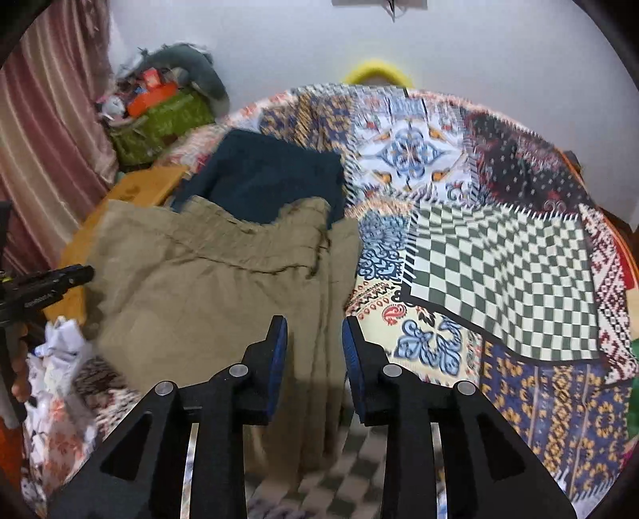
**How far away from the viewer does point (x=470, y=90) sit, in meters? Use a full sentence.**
The z-distance from the camera to point (x=470, y=90) is 0.767 meters.

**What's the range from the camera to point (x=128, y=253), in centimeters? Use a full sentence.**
The distance from the camera to point (x=128, y=253) is 20.9 centimeters.

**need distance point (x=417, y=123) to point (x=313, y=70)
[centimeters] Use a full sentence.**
The direct distance between point (x=417, y=123) and point (x=313, y=70) works out to 96.6 centimeters.

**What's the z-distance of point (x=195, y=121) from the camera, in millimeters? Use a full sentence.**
Point (x=195, y=121) has a depth from the camera of 1157 millimeters.

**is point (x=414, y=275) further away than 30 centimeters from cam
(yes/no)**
No.

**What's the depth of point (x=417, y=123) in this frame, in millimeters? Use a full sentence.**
The camera sees point (x=417, y=123) at a depth of 350 millimeters.

